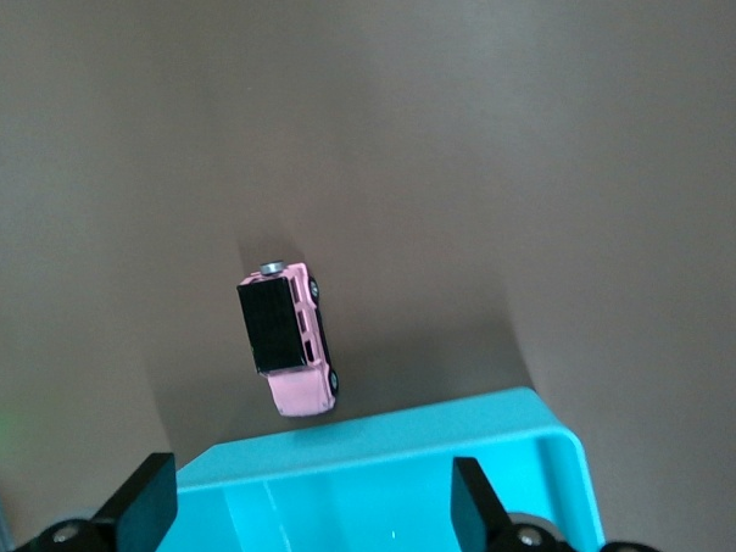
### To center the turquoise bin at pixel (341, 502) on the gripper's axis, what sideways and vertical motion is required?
You'd move 7 millimetres to the right and 156 millimetres down.

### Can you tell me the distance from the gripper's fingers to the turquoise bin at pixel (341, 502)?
Approximately 287 millimetres.

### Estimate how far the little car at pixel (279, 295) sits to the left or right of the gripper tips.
Close to 39 millimetres to the left.

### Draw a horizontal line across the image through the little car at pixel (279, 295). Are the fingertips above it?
No.

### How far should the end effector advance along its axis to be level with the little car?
The little car: 196 millimetres.

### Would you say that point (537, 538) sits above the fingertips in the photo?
No.

